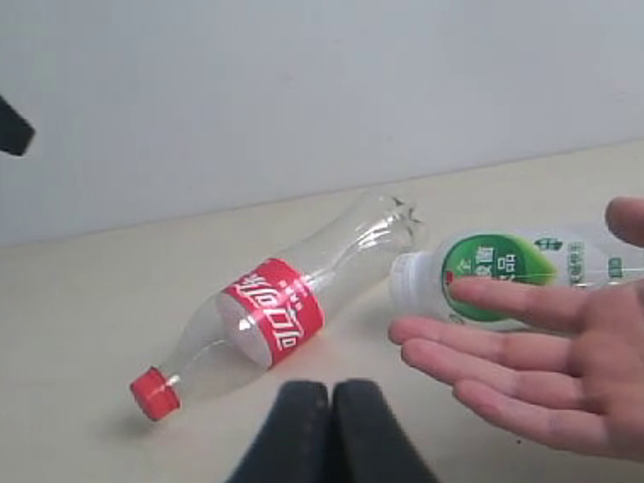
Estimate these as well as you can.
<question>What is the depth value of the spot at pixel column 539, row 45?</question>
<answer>26.6 in</answer>
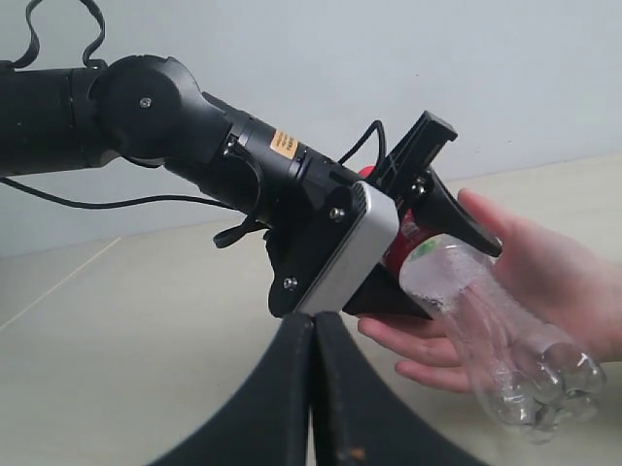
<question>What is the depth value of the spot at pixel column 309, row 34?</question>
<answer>26.7 in</answer>
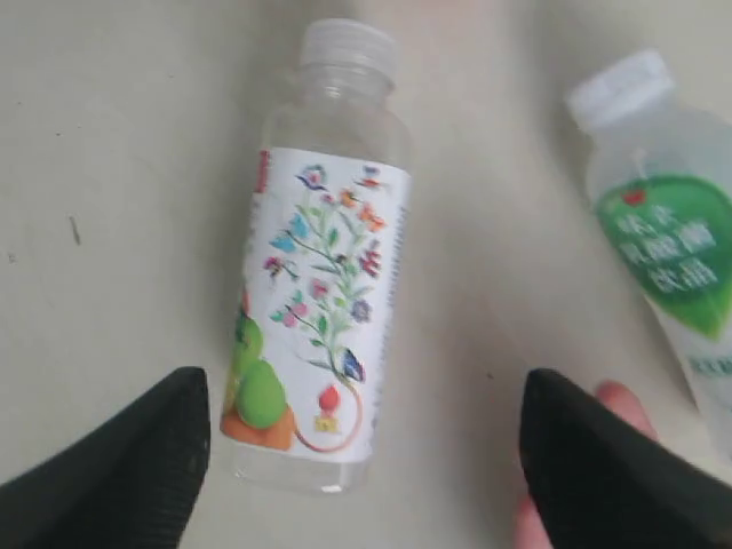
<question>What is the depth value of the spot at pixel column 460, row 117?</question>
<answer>10.8 in</answer>
